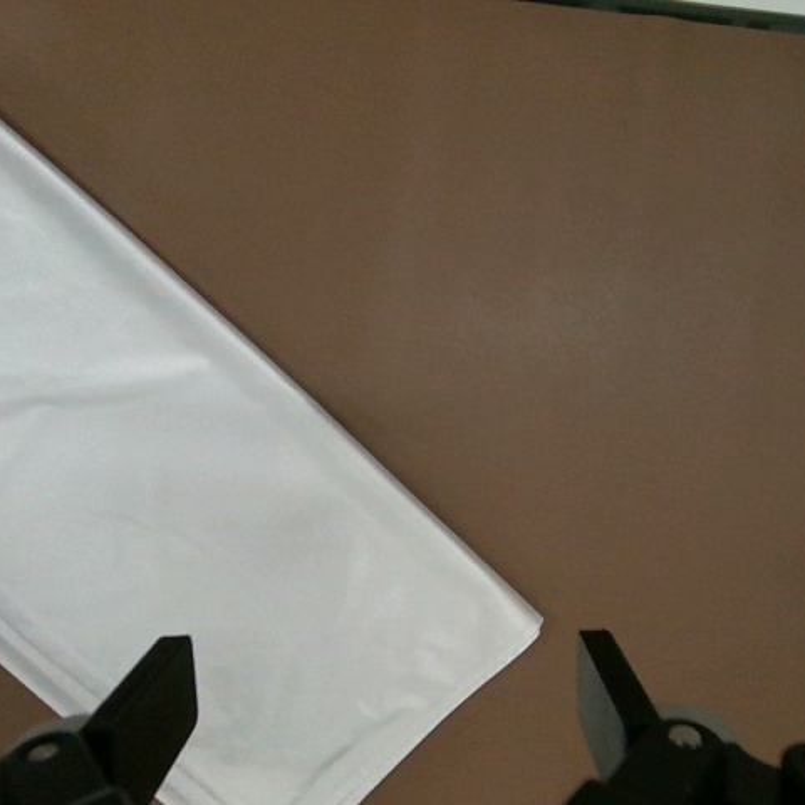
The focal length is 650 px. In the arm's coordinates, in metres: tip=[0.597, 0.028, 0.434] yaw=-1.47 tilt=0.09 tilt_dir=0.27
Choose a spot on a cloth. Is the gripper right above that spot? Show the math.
Cloth: at (324, 612)
Where the gripper would land: (419, 473)
Error right in the picture ≈ -0.073 m
Error up in the picture ≈ -0.106 m
Picture right, in the arm's axes = (cos(yaw), sin(yaw)) = (cos(-1.47), sin(-1.47)) = (0.101, -0.995)
Picture up, in the arm's axes = (-sin(yaw), cos(yaw)) = (0.995, 0.101)
Move = error right · picture right + error up · picture up = -0.073 · (0.101, -0.995) + (-0.106) · (0.995, 0.101) = (-0.113, 0.062) m
Target = tip + move = (0.597, 0.028) + (-0.113, 0.062) = (0.484, 0.090) m
Distance to move = √((-0.113)² + 0.062²) = 0.129 m
Lined up (within 0.02 m)? 0.129 ≥ 0.02, so no
